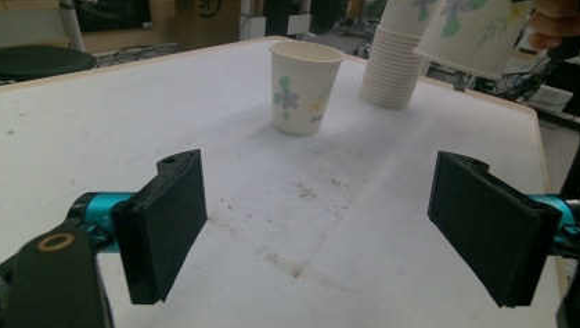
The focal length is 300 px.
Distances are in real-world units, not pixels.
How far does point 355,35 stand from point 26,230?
390.7 centimetres

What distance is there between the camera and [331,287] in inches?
6.85

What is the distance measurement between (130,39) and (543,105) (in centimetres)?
324.1

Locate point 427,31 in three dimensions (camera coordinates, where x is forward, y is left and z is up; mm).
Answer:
(242, -111, 108)

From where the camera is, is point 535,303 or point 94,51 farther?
point 94,51

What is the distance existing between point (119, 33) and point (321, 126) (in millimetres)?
2574

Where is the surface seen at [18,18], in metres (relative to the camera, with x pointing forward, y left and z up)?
(1.453, 1.311, 0.703)

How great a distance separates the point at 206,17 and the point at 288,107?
2423mm

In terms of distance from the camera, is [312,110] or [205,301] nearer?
[205,301]

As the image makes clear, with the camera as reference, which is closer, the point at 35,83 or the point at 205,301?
the point at 205,301

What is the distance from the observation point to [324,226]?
21.3cm

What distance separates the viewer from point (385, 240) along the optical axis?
21.0 cm

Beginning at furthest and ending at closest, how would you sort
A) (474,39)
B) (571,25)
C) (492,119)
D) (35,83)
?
(492,119)
(35,83)
(571,25)
(474,39)

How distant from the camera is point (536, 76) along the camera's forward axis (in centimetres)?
227.1

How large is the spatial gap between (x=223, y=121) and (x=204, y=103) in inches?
1.95

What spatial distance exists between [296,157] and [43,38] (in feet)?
6.380

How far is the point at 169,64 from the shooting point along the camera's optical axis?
44.9cm

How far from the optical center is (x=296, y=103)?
0.948 ft

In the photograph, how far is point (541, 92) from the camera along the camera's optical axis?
2.231m

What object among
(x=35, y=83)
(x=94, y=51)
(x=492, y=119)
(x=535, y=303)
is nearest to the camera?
(x=535, y=303)

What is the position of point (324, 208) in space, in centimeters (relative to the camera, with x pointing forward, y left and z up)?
(22.9, -2.6, -3.4)

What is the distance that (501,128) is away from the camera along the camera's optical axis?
1.350 feet

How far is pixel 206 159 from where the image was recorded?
0.262m
